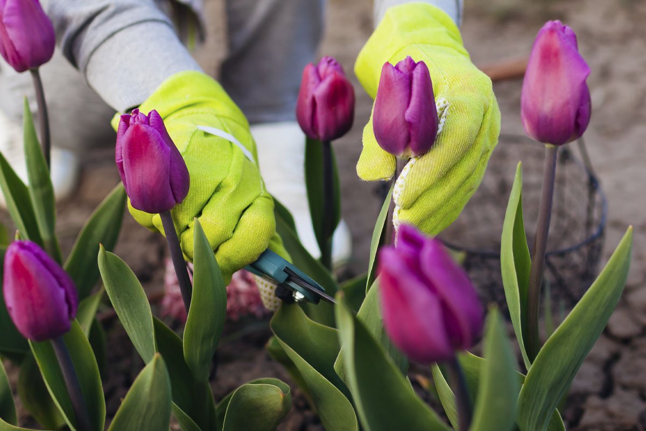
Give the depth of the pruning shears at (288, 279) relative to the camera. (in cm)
approx. 68.3 centimetres
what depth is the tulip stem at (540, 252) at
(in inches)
approx. 25.4 inches
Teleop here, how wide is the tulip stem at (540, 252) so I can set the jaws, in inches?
approx. 0.3 inches
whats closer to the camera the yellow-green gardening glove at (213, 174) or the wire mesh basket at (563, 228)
the yellow-green gardening glove
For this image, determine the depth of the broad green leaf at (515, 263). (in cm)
approx. 68.7 centimetres
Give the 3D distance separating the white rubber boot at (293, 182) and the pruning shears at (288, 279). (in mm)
approx. 480 millimetres
